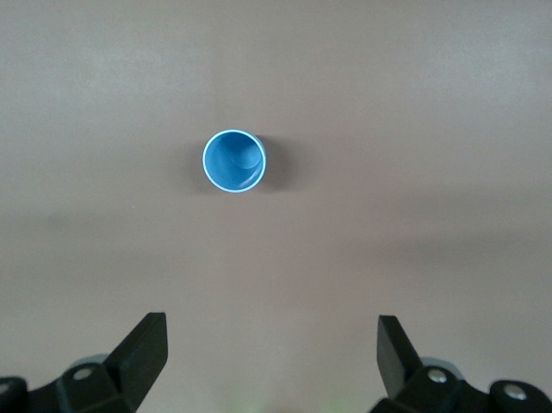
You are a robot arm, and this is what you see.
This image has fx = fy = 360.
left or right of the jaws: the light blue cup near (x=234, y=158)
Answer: left
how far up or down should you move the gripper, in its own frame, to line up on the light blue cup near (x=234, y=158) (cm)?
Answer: up 7
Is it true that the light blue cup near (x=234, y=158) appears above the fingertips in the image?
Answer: yes
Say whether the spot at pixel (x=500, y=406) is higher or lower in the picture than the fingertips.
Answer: lower
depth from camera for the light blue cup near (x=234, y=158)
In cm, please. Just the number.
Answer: 54
